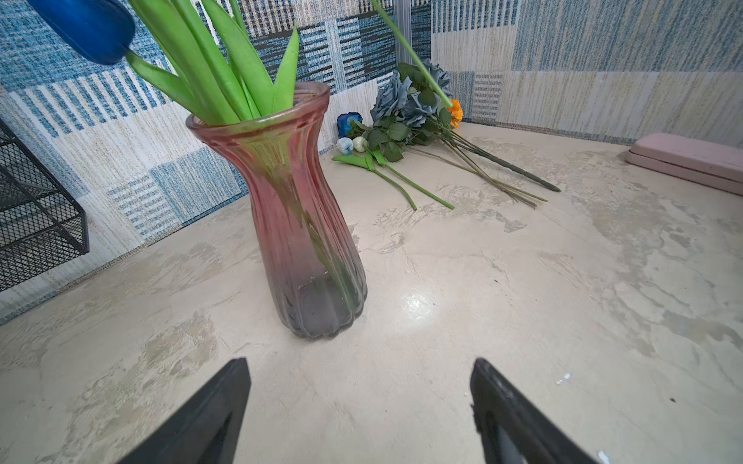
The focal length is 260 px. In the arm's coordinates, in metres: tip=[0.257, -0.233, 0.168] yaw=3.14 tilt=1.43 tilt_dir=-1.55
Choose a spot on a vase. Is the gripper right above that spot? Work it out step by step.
Vase: pixel (315, 276)
Going straight down, the gripper lands: below the picture
Error right in the picture ≈ -0.047 m
Error up in the picture ≈ 0.120 m
Picture right, in the arm's axes = (cos(yaw), sin(yaw)) = (cos(3.14), sin(3.14)) = (-1.000, 0.002)
Picture up, in the arm's axes = (-sin(yaw), cos(yaw)) = (-0.002, -1.000)
Move = error right × picture right + error up × picture up = -0.047 × (-1.000, 0.002) + 0.120 × (-0.002, -1.000) = (0.047, -0.120) m
Goal = tip + move = (0.257, -0.233) + (0.047, -0.120) = (0.304, -0.353) m
Length of the move = √(0.047² + (-0.120)²) = 0.129 m
Lined up (within 0.02 m)? 0.129 ≥ 0.02, so no
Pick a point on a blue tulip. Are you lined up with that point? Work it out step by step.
Blue tulip: pixel (94, 24)
Going straight down, the gripper lands: below the picture
Error right in the picture ≈ -0.114 m
Error up in the picture ≈ 0.117 m
Picture right, in the arm's axes = (cos(yaw), sin(yaw)) = (cos(3.14), sin(3.14)) = (-1.000, 0.002)
Picture up, in the arm's axes = (-sin(yaw), cos(yaw)) = (-0.002, -1.000)
Move = error right × picture right + error up × picture up = -0.114 × (-1.000, 0.002) + 0.117 × (-0.002, -1.000) = (0.114, -0.117) m
Goal = tip + move = (0.257, -0.233) + (0.114, -0.117) = (0.371, -0.350) m
Length of the move = √(0.114² + (-0.117)²) = 0.163 m
Lined up (within 0.02 m)? 0.163 ≥ 0.02, so no
